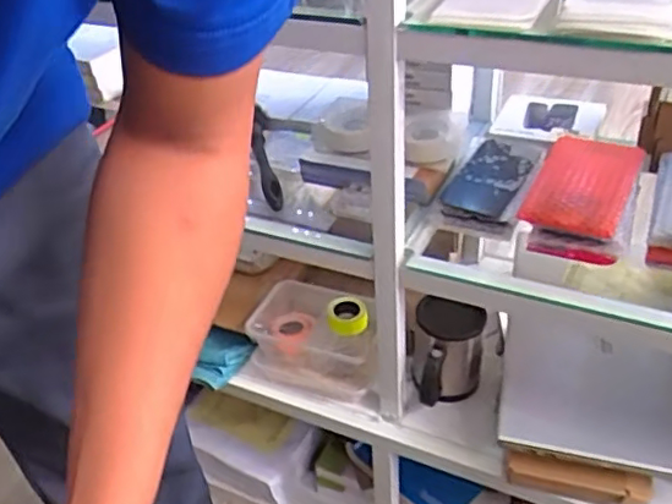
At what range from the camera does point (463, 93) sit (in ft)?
3.19

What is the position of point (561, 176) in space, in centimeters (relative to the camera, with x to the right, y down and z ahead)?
(24.9, -8.3, 78.0)

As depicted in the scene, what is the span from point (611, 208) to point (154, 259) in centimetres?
49.4

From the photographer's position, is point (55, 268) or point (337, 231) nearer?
point (55, 268)

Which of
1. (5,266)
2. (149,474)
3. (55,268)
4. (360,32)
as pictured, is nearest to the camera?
(149,474)

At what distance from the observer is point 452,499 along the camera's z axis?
0.99 m

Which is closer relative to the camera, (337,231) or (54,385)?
(54,385)

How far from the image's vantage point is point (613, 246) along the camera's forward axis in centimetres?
71.1

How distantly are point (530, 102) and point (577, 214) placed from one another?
0.931 feet

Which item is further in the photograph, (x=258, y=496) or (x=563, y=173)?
(x=258, y=496)

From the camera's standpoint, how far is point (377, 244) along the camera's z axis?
724 millimetres

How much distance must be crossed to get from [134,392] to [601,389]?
2.060 ft

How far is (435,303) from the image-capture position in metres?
0.86

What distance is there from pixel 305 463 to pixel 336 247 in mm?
473

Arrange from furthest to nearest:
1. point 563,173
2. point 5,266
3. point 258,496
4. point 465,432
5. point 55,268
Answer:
point 258,496 > point 465,432 > point 563,173 > point 55,268 > point 5,266

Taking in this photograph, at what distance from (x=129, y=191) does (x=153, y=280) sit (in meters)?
0.05

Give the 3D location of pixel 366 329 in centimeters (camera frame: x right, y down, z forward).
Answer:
(3.9, 9.9, 89.4)

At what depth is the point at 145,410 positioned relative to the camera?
1.182 ft

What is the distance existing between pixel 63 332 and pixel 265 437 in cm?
63.2

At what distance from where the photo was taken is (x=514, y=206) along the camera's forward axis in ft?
2.49

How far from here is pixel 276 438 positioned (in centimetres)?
114.3

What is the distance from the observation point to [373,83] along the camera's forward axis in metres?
0.63

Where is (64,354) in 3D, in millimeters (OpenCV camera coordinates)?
(-228, 86, 579)
